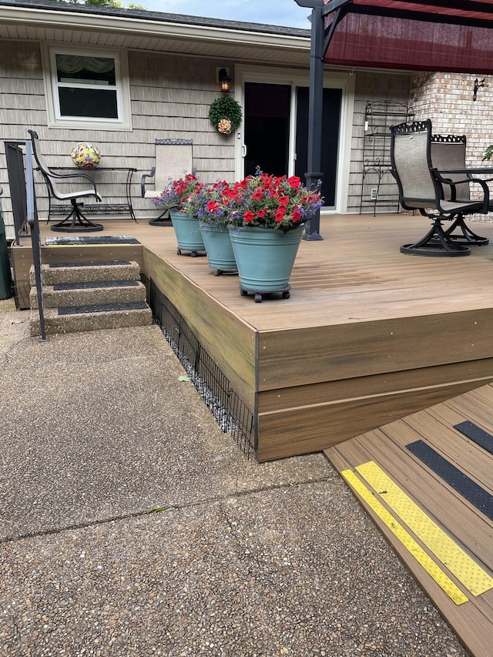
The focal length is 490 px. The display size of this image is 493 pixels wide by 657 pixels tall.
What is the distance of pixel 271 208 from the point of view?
77.9 inches

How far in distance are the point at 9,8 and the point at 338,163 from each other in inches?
177

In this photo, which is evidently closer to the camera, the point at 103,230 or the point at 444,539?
the point at 444,539

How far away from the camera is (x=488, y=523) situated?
147 centimetres

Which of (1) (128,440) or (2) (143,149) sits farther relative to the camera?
(2) (143,149)

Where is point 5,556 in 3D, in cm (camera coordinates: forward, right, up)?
(143, -70, -66)

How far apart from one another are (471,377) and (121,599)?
1633 mm

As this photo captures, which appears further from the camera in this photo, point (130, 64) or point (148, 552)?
point (130, 64)

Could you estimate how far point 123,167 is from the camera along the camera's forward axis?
6391 mm

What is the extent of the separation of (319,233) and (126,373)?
2686mm

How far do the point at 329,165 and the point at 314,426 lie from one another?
6.18 metres

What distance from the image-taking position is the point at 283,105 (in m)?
7.13

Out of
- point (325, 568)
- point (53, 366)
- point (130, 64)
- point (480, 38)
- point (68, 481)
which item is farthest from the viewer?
point (130, 64)

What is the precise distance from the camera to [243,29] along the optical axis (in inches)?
225

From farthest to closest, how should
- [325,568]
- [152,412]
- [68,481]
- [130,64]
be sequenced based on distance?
[130,64] > [152,412] > [68,481] > [325,568]

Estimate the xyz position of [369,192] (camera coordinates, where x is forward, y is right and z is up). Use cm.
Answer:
(752, 187, 206)

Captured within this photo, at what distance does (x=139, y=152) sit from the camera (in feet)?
21.0

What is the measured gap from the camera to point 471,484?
5.33ft

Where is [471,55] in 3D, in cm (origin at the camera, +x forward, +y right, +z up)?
(484, 221, 268)

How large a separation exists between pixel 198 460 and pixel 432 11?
4.34 metres

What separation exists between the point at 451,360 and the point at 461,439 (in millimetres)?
373

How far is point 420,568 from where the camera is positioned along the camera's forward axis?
1.38 metres

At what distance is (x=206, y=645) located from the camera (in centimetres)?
115
